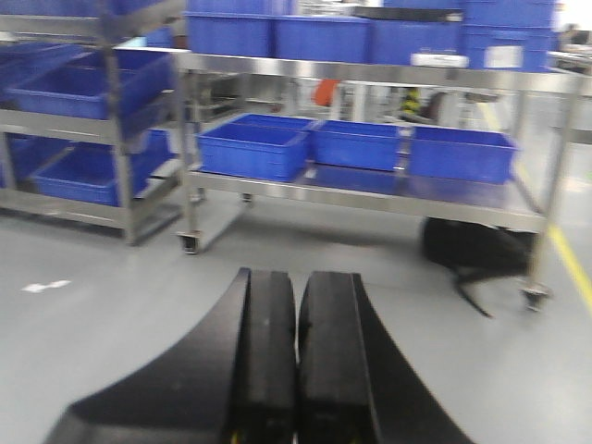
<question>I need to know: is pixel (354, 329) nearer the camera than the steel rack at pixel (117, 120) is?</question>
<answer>Yes</answer>
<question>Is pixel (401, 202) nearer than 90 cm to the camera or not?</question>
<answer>No</answer>
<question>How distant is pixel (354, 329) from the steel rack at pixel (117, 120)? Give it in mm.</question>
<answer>~1987 mm</answer>
